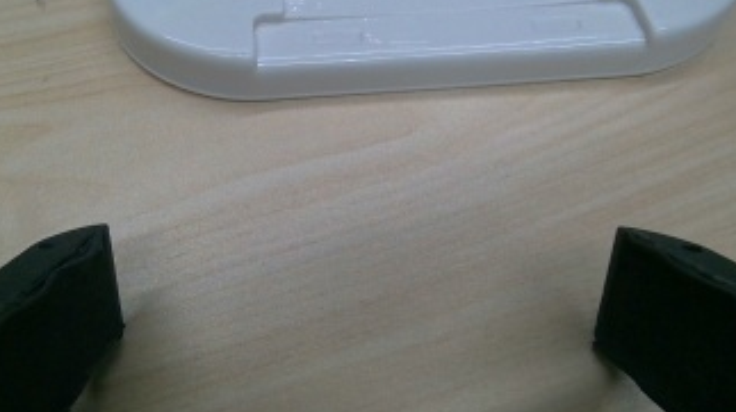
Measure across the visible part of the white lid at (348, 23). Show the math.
Actual size ≈ 14.7 cm
Edge pixels: (115, 23), (718, 23)
Size in pixels = 718 - 115 = 603 px
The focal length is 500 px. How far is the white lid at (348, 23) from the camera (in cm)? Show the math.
Distance = focal length × actual size / size in pixels = 500 × 14.7 / 603 = 12.2 cm
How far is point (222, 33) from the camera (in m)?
0.114
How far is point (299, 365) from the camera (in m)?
0.094
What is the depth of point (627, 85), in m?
0.124
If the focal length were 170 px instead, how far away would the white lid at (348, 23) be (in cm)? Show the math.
Distance = focal length × actual size / size in pixels = 170 × 14.7 / 603 = 4.1 cm
